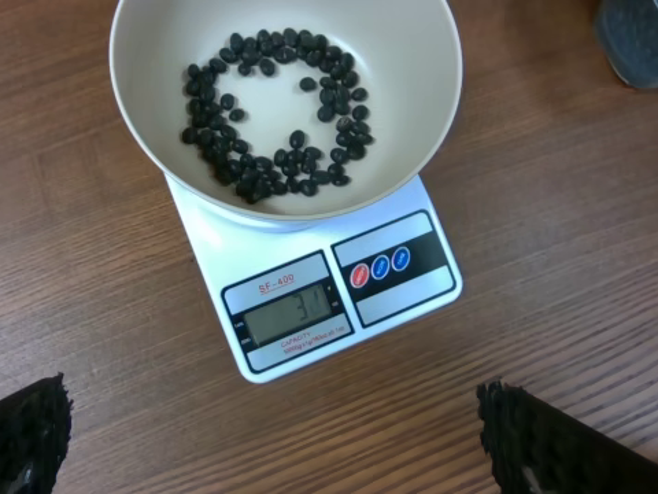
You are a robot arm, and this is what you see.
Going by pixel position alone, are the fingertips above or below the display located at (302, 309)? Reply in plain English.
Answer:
The fingertips appear below the display located at (302, 309) in the camera image.
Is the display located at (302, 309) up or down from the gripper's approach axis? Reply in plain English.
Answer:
In the end effector's frame, pointing straight at the display located at (302, 309) requires the gripper to move down.
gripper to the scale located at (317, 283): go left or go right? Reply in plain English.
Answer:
For alignment with the scale located at (317, 283), the direction of travel is right.
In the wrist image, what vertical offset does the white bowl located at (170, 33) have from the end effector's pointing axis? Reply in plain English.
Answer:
Measured in the wrist cam image, the white bowl located at (170, 33)'s vertical distance from the end effector's aim line is 7.1 cm up.
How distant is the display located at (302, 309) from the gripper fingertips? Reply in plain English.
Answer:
Right now, the display located at (302, 309) is 17.6 cm from the gripper tips.
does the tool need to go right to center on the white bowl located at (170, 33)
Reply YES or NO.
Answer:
NO.
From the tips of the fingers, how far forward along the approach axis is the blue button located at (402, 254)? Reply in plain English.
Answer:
Projected onto the approach axis, the distance from the fingertips to the blue button located at (402, 254) comes to 18.0 cm.
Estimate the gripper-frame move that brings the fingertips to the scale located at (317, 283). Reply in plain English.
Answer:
The fingertips will meet the scale located at (317, 283) after a gripper-frame move of 1.9 cm right, 6.7 cm down and 16.5 cm forward.
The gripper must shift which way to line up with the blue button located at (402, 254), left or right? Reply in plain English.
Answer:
With respect to the fingers, the blue button located at (402, 254) is located on the right.
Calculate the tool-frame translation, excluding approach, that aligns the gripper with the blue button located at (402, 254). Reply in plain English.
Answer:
To center the blue button located at (402, 254) on the tool axis, the gripper moves 7.4 cm right and 5.5 cm down.
